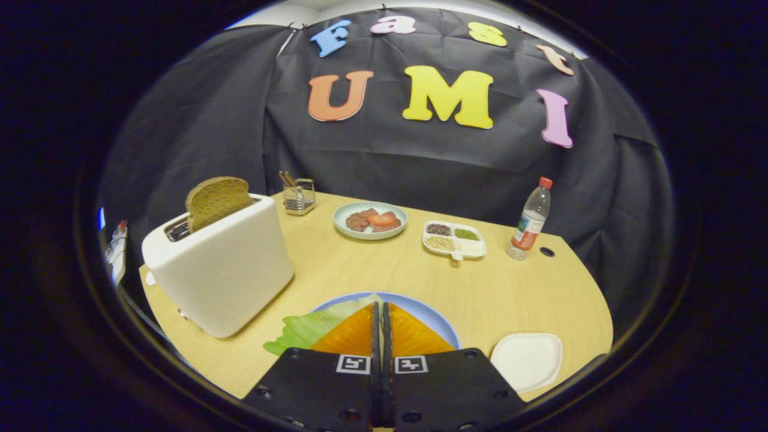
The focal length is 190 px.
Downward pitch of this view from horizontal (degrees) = 26
